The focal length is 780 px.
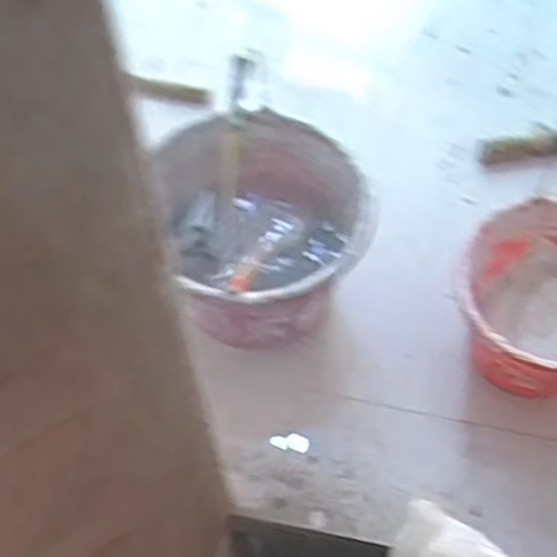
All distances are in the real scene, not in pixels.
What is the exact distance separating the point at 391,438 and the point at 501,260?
276mm

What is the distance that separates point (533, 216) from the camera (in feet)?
3.208

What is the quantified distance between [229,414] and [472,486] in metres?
0.316

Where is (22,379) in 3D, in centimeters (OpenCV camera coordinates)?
(-10.2, 4.2, 32.1)

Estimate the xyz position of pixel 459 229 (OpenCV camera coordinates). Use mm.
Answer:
(269, -70, 1153)

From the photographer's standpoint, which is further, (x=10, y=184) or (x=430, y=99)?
(x=430, y=99)

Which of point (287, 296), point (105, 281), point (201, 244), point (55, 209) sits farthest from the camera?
point (201, 244)

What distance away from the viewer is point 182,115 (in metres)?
1.240

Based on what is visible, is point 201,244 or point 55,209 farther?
point 201,244

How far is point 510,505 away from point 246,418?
34.6 centimetres

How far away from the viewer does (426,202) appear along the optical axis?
1170 mm

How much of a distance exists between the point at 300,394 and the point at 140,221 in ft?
1.943

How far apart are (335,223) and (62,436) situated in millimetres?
704

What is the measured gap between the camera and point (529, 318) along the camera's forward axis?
103.1 cm

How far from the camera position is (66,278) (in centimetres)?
35.4

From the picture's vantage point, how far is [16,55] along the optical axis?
11.22 inches

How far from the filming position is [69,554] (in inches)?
16.08

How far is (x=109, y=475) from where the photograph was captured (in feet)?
1.515

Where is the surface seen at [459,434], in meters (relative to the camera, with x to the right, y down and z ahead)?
(0.230, 0.198, 0.957)

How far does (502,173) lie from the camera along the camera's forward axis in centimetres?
122.7

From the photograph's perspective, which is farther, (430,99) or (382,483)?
(430,99)

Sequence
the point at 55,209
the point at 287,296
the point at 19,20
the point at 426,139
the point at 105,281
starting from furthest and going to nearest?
the point at 426,139
the point at 287,296
the point at 105,281
the point at 55,209
the point at 19,20
